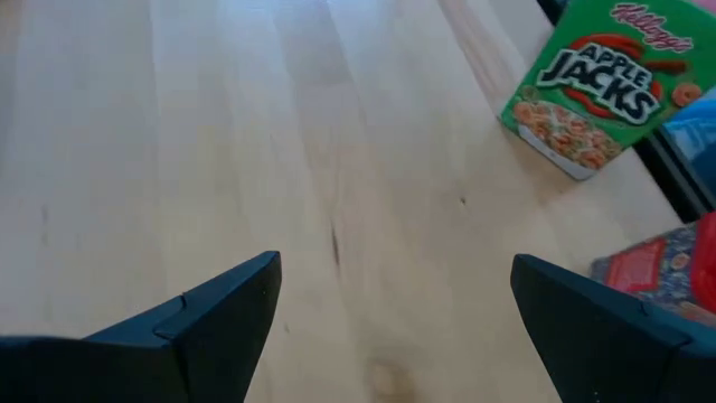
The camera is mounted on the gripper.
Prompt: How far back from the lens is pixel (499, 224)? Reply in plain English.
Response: Roughly 0.23 m from the viewpoint.

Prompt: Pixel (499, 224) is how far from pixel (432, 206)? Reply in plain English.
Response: Close to 0.04 m.

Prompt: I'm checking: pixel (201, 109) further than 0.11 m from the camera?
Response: Yes.

